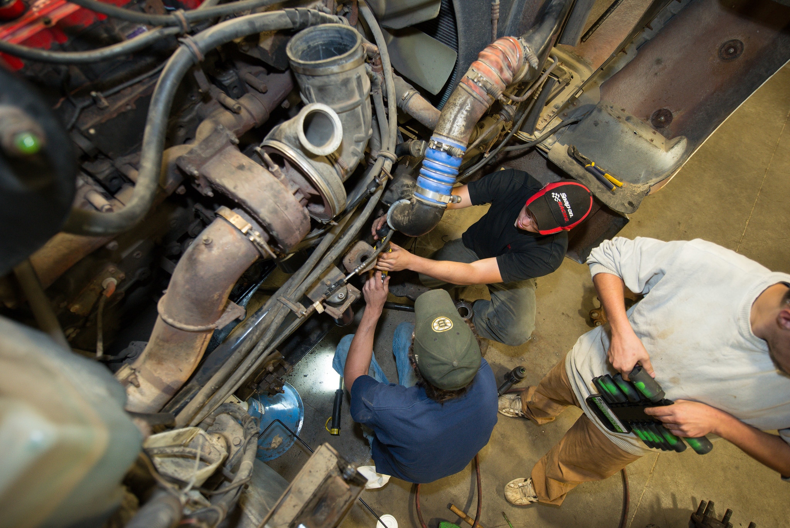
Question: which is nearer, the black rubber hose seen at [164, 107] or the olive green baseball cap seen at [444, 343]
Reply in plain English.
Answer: The black rubber hose, I think.

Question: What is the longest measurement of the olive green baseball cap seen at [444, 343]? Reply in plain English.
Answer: About 9.6 inches, I think.

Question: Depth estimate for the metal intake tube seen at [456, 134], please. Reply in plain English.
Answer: Its depth is about 36.5 inches.

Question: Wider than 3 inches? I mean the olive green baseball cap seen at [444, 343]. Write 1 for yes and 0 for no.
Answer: 1

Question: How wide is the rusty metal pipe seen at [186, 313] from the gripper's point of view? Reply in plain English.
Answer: Around 4.1 inches, I'd say.

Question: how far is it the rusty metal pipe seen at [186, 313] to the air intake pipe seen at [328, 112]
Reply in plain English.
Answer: That's roughly 16.9 inches.

